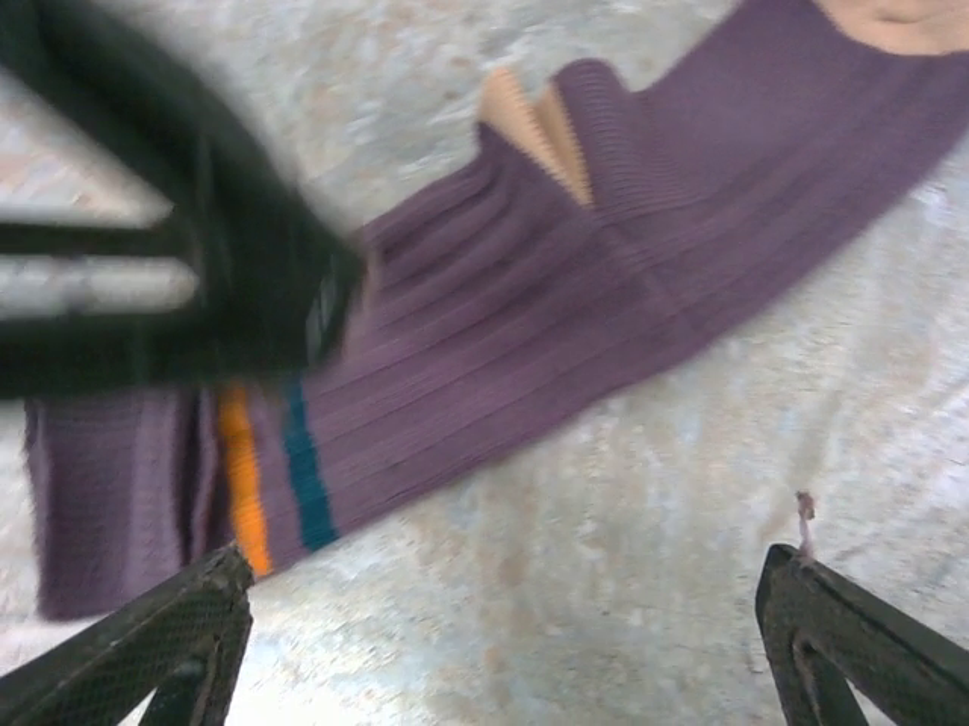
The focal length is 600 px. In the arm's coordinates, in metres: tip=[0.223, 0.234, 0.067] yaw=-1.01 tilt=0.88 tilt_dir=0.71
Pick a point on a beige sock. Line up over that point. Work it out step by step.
Beige sock: pixel (897, 26)
Going straight down, the gripper lands at: (545, 595)
Offset right in the picture ≈ 0.116 m
Offset up in the picture ≈ 0.161 m
Picture right, in the arm's axes = (cos(yaw), sin(yaw)) = (cos(-1.01), sin(-1.01)) = (0.532, -0.847)
Picture up, in the arm's axes = (-sin(yaw), cos(yaw)) = (0.847, 0.532)
Move = offset right × picture right + offset up × picture up = 0.116 × (0.532, -0.847) + 0.161 × (0.847, 0.532) = (0.198, -0.013) m
Goal = tip + move = (0.223, 0.234) + (0.198, -0.013) = (0.421, 0.221) m
Distance to move = √(0.198² + (-0.013)²) = 0.198 m
Lined up before the move (within 0.02 m)? 0.198 ≥ 0.02, so no
